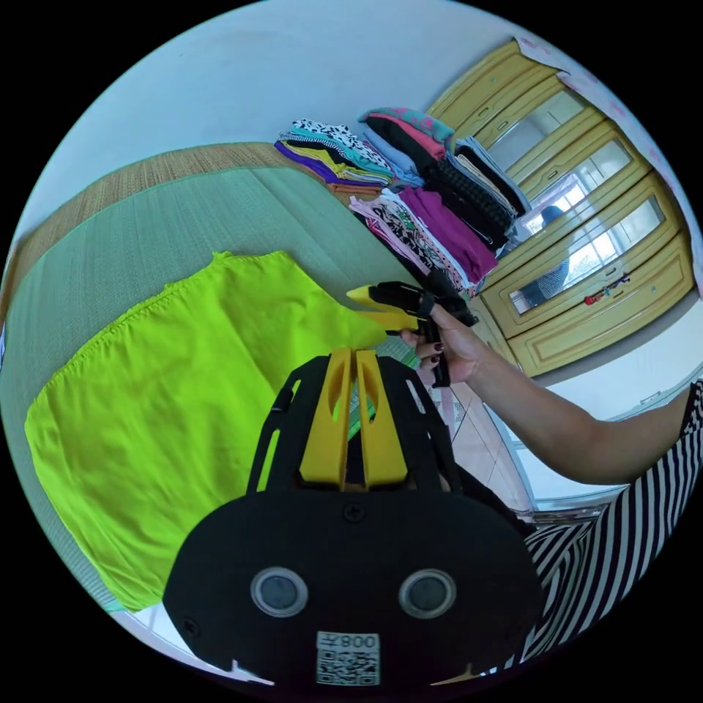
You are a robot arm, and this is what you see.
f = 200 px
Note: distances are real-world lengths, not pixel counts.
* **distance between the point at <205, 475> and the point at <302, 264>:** 0.401 meters
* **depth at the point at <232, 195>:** 0.364 meters
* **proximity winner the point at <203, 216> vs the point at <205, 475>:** the point at <205, 475>
